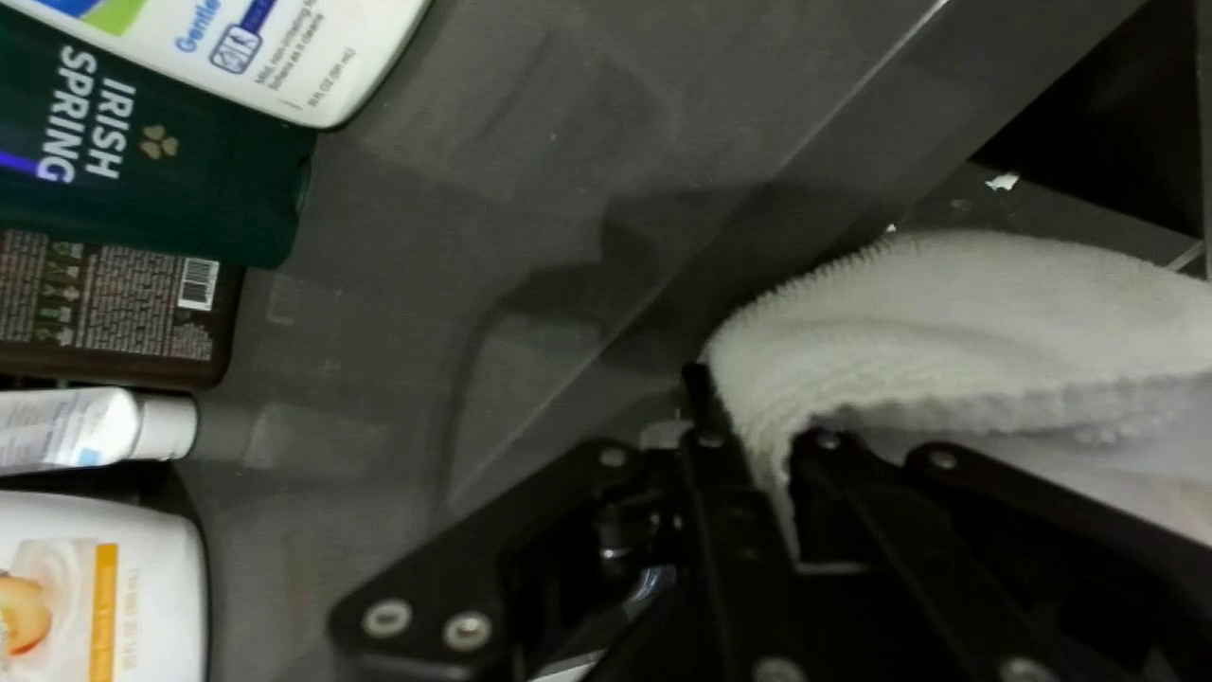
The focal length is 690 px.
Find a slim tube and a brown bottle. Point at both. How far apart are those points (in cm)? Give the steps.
Slim tube: at (85, 430), depth ~ 29.0 cm
Brown bottle: at (105, 313), depth ~ 26.8 cm
Offset across the image ~ 5.4 cm
Depth offset = 29.0 - 26.8 = 2.2 cm
Distance = sqrt(offset across the image**2 + depth offset**2) = sqrt(5.4**2 + 2.2**2) = 5.8 cm
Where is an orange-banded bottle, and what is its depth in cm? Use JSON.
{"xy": [142, 597], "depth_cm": 26.0}
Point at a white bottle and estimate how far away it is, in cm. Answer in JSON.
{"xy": [285, 66], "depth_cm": 23.3}
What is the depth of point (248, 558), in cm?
26.4
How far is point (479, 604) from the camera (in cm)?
8.8
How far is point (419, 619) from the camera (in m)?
0.08
